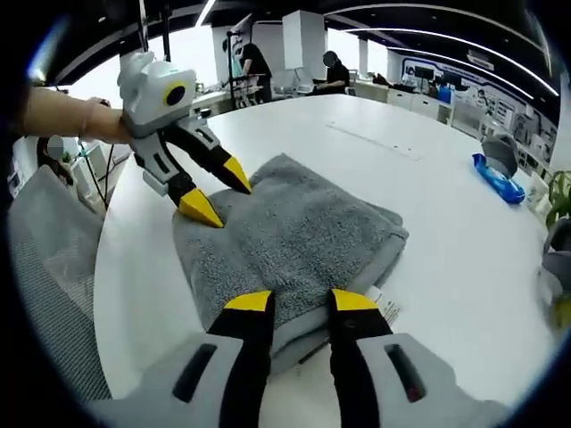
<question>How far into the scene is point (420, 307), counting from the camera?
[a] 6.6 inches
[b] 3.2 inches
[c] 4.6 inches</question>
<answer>[c] 4.6 inches</answer>
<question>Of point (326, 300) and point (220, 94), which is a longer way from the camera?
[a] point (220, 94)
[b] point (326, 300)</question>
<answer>[a] point (220, 94)</answer>
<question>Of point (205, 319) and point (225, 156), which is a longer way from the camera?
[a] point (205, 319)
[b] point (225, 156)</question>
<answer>[b] point (225, 156)</answer>
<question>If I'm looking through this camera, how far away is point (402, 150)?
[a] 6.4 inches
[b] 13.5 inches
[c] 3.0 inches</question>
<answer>[b] 13.5 inches</answer>
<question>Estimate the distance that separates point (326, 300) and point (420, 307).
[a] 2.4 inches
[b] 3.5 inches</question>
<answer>[b] 3.5 inches</answer>
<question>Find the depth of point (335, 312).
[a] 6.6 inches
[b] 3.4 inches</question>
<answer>[b] 3.4 inches</answer>
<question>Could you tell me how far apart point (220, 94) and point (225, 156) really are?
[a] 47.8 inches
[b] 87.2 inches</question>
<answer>[b] 87.2 inches</answer>
